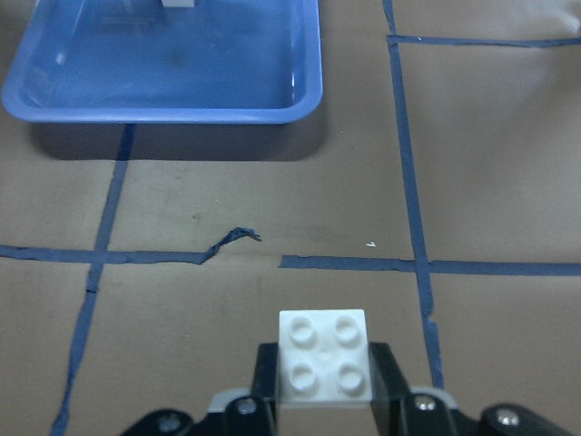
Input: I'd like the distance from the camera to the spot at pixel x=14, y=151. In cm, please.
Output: The spot at pixel x=14, y=151 has a depth from the camera of 35.2 cm.
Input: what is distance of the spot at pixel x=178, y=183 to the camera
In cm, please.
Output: In camera coordinates, the spot at pixel x=178, y=183 has a depth of 34.0 cm.
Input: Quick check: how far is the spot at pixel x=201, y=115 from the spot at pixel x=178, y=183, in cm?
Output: In the real scene, the spot at pixel x=201, y=115 and the spot at pixel x=178, y=183 are separated by 5.7 cm, point to point.
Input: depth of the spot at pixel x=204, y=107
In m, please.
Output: The distance from the camera to the spot at pixel x=204, y=107 is 0.377 m.
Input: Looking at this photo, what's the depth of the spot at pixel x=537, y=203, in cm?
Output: The spot at pixel x=537, y=203 sits 33.8 cm from the camera.
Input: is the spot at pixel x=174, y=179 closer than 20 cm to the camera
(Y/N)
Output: N
